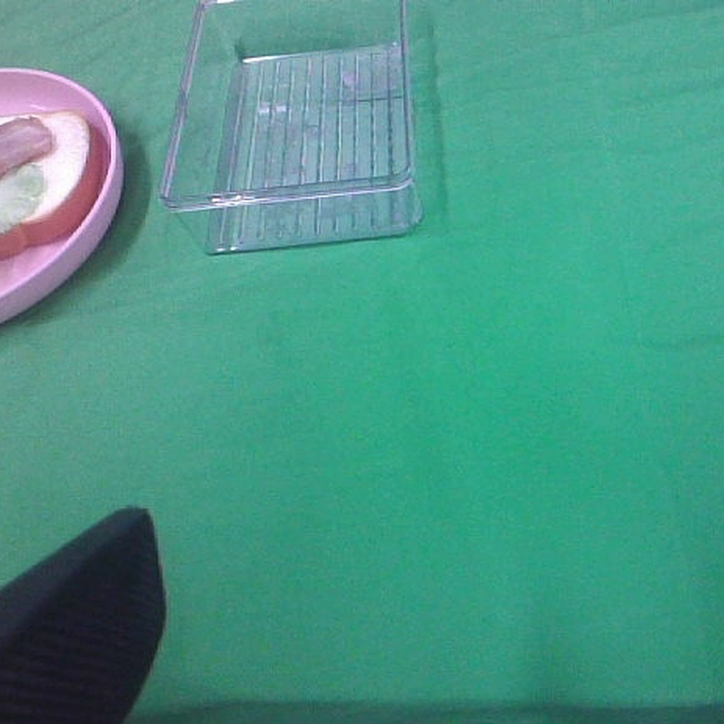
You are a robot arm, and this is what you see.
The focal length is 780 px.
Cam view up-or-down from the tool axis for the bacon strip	Up.
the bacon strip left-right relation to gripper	Left.
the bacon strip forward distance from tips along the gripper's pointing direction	37 centimeters.
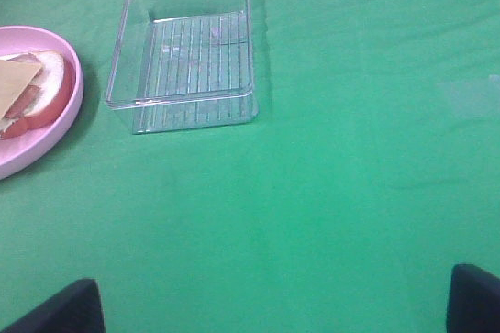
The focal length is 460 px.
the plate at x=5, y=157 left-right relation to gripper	Left.
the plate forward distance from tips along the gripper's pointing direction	31 centimeters.
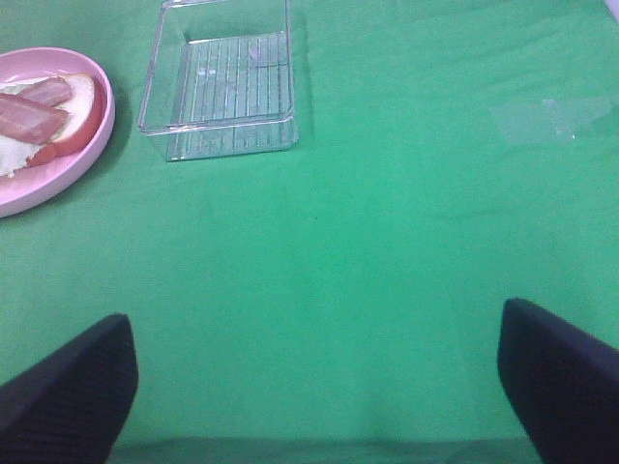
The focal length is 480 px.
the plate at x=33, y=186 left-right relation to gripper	Left.
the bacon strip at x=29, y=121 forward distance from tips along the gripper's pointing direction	34 centimeters.
